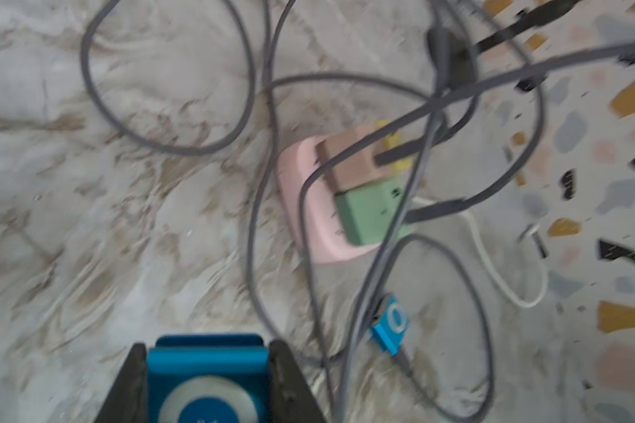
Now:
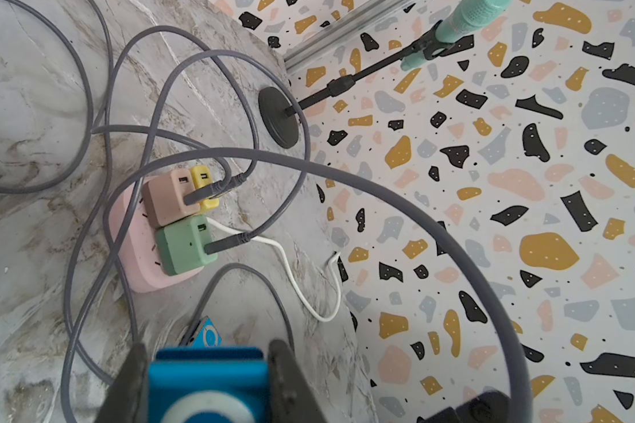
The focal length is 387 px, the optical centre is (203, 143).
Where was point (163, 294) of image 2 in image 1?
[343, 266]
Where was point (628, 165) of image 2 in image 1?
out of view
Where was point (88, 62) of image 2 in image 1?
[244, 13]
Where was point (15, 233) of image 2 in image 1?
[194, 196]
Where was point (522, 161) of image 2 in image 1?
out of view
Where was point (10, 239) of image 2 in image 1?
[191, 203]
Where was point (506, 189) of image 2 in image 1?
out of view
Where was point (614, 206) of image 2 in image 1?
out of view
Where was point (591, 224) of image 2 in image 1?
out of view
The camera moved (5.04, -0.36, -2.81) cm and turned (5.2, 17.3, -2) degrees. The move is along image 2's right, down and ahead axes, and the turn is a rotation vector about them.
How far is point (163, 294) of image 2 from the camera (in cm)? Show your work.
Match in image 1: (343, 266)
Lens distortion: small, but non-square pixels can throw off triangulation
Depth: about 37.9 cm
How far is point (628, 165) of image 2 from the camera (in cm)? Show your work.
Match in image 1: out of view, so can't triangulate
Depth: about 52.9 cm
